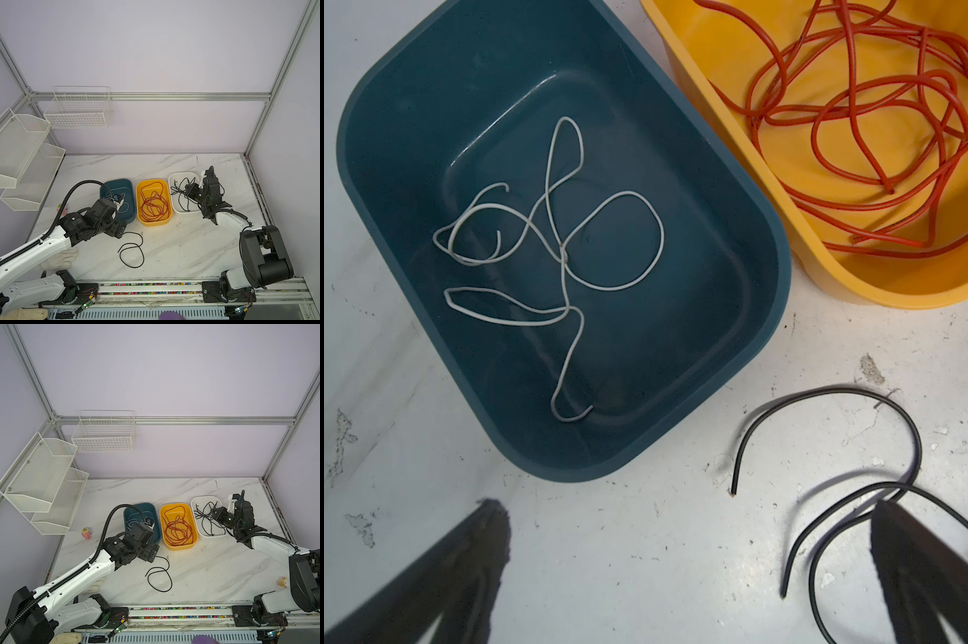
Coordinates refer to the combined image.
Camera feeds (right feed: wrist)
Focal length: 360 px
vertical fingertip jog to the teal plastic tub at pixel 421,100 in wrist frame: up by 99 mm
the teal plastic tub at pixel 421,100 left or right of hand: left
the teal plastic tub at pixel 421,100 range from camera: 220 mm
